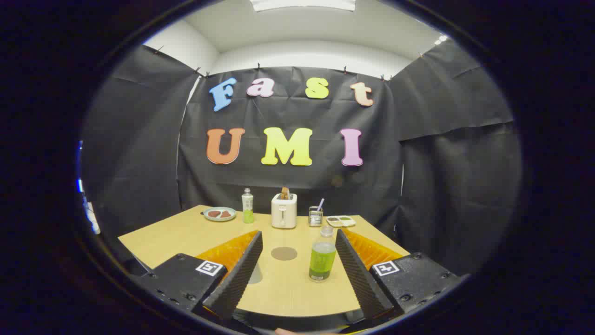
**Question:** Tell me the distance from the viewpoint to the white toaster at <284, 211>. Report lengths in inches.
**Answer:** The camera is 26.3 in from the white toaster at <284, 211>.

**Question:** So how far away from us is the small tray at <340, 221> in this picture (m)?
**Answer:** About 0.753 m from the camera.

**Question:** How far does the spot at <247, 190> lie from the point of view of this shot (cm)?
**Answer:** Roughly 71.6 cm.

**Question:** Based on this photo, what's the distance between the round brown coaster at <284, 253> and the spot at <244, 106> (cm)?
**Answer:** Close to 113.3 cm.

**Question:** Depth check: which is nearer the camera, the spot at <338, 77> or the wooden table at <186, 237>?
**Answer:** The wooden table at <186, 237> is the nearer one.

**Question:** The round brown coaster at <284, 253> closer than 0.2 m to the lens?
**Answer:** No

